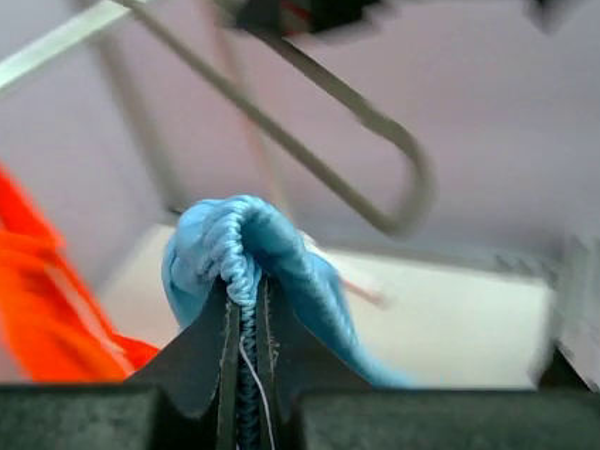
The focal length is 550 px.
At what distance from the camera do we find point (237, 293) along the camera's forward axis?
12.0cm

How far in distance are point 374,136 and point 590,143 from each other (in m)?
0.284

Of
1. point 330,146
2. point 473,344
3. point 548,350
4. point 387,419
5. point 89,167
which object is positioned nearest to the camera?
point 387,419

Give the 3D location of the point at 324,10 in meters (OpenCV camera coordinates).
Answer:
(0.013, -0.116, 0.296)

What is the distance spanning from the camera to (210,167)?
1030 mm

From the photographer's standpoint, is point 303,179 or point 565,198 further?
point 303,179

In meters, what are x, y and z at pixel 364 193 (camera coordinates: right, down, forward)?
(0.105, -0.053, 0.922)

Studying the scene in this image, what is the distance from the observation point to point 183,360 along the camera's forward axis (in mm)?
86

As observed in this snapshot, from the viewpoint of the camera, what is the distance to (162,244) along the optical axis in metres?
1.017

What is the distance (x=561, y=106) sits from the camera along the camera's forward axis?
0.694 meters

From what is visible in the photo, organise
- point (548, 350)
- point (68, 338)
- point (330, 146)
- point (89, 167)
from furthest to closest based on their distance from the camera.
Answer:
point (89, 167) > point (330, 146) > point (548, 350) > point (68, 338)

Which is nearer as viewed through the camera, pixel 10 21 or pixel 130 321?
pixel 10 21

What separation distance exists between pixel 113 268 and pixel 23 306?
0.599 meters

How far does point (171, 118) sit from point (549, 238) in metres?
0.651

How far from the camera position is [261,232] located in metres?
0.130

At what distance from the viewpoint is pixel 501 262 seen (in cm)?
84.5

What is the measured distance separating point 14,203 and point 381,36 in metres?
0.489

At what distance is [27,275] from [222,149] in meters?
0.570

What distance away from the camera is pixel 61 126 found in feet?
2.904

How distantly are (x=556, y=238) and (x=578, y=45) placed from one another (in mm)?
298

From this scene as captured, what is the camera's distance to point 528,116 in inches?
28.32

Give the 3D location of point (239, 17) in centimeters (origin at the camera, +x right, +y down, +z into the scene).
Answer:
(-3.9, -13.3, 35.0)

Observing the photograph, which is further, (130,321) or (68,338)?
(130,321)
